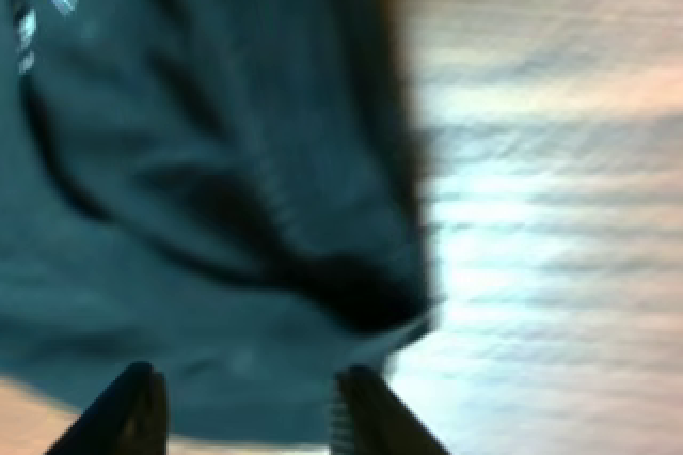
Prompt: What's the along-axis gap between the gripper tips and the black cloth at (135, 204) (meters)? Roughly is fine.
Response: Something like 0.07 m.

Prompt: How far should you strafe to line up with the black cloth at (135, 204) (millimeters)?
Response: About 26 mm left, I think.

